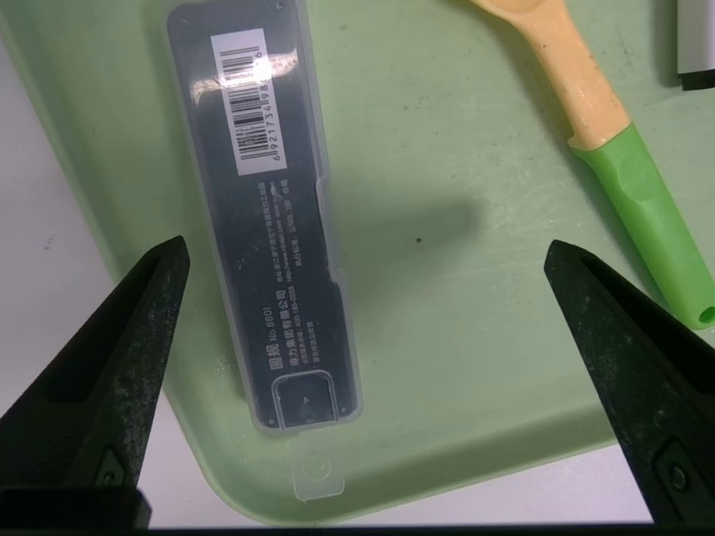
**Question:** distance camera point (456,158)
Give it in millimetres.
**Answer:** Approx. 144 mm

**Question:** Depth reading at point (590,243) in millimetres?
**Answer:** Approx. 157 mm

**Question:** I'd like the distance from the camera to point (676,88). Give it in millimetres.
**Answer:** Approx. 145 mm

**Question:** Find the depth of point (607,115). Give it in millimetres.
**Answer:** Approx. 132 mm

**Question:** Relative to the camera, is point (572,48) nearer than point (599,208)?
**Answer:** Yes

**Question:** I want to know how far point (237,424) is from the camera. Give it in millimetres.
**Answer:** Approx. 162 mm

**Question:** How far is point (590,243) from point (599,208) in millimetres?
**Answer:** Approx. 11 mm

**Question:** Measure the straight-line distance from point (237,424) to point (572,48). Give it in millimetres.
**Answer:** Approx. 151 mm

